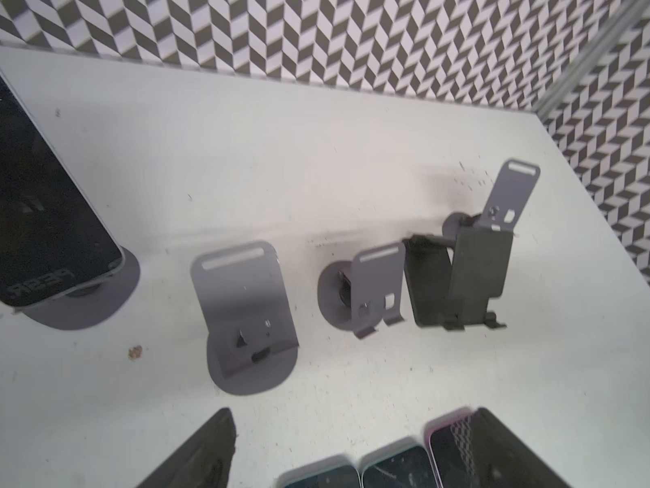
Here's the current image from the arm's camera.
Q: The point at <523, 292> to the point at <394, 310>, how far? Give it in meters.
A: 0.236 m.
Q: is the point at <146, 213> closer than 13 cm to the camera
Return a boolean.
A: False
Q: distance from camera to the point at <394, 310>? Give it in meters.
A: 0.284 m.
